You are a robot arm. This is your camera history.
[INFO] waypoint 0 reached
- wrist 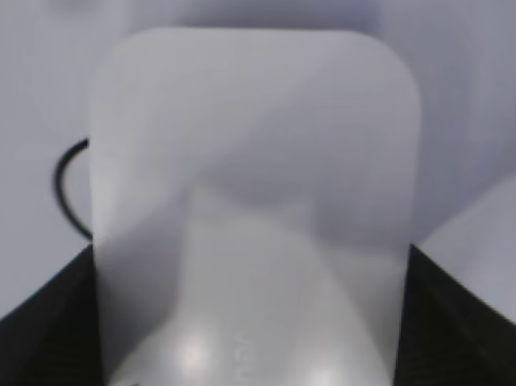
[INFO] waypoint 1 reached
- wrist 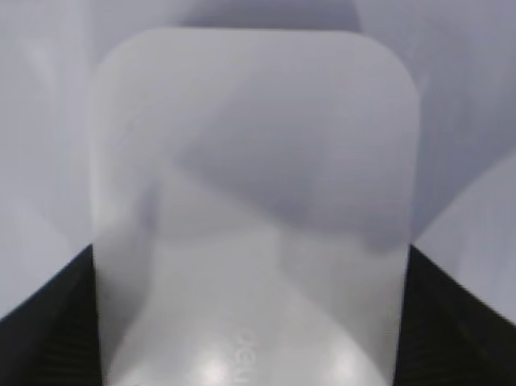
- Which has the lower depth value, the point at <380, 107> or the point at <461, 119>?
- the point at <380, 107>
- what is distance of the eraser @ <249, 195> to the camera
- about 97 mm
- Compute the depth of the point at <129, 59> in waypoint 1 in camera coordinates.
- about 89 mm
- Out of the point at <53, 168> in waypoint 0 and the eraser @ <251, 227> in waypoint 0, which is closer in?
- the eraser @ <251, 227> in waypoint 0
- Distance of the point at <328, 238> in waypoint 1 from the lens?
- about 99 mm
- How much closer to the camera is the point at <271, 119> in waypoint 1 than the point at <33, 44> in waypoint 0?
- 32 mm
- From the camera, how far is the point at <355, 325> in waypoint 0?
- about 105 mm
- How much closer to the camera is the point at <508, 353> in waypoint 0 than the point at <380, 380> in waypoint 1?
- 32 mm
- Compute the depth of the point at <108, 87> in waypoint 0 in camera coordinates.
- about 91 mm
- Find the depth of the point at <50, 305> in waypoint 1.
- about 89 mm
